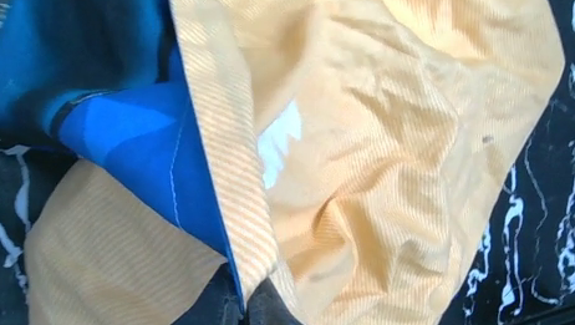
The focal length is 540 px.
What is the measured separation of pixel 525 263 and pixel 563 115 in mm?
137

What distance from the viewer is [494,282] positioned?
1.545 feet

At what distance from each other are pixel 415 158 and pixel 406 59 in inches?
2.28

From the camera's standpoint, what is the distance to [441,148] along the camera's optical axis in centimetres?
33.0

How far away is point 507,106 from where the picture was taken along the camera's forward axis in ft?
1.26

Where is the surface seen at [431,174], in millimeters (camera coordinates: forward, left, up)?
(325, -84, -8)

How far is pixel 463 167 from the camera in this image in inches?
14.48

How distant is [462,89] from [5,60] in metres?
0.27

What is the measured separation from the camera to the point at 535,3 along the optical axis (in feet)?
1.27

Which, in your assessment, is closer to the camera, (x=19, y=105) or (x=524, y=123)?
(x=19, y=105)

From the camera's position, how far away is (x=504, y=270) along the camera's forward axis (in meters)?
0.47

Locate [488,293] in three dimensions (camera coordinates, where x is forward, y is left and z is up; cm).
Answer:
(46.9, -17.4, -11.4)

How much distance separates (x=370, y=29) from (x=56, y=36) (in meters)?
0.17

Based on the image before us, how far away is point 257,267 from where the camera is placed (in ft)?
0.41

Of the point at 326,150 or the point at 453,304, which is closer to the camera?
the point at 326,150

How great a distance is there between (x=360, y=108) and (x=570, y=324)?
13.72 inches

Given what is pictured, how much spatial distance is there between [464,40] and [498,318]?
0.25 meters

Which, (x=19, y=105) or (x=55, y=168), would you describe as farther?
(x=55, y=168)

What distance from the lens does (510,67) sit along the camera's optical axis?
15.09 inches

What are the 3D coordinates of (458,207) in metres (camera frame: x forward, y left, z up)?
(0.374, -0.116, -0.031)

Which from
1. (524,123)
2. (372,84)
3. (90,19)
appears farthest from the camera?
(524,123)

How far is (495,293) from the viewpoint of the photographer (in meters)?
0.47

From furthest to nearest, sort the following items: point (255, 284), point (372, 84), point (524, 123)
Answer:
point (524, 123), point (372, 84), point (255, 284)
